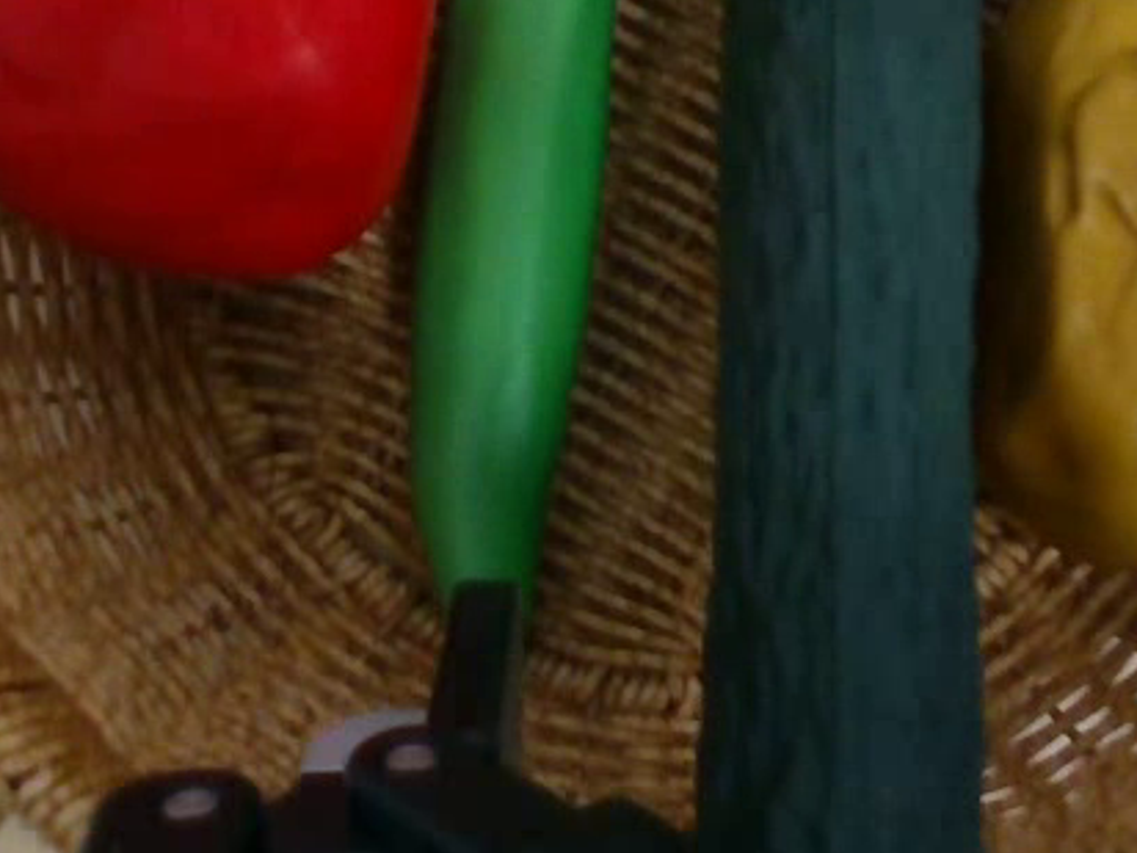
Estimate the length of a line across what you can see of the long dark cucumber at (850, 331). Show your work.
Physical size ≈ 3.3 cm
Opposite edges: (721, 331), (972, 331)
Size in pixels = 972 - 721 = 251 px
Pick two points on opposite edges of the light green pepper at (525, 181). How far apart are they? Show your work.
Physical size ≈ 2.7 cm
Opposite edges: (428, 167), (600, 193)
Size in pixels = sqrt((600 - 428)^2 + (193 - 167)^2) = 174 px
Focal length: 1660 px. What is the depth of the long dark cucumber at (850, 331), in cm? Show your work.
Distance from the camera = focal length * physical size / size in pixels = 1660 * 3.3 / 251 = 21.8 cm
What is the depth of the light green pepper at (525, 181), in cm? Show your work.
Distance from the camera = focal length * physical size / size in pixels = 1660 * 2.7 / 174 = 25.8 cm
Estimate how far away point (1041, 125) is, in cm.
23.9
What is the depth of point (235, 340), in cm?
27.5
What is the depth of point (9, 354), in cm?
25.3
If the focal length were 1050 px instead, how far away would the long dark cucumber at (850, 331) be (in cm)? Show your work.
Distance from the camera = focal length * physical size / size in pixels = 1050 * 3.3 / 251 = 13.8 cm
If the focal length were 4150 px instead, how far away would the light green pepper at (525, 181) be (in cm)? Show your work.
Distance from the camera = focal length * physical size / size in pixels = 4150 * 2.7 / 174 = 64.4 cm
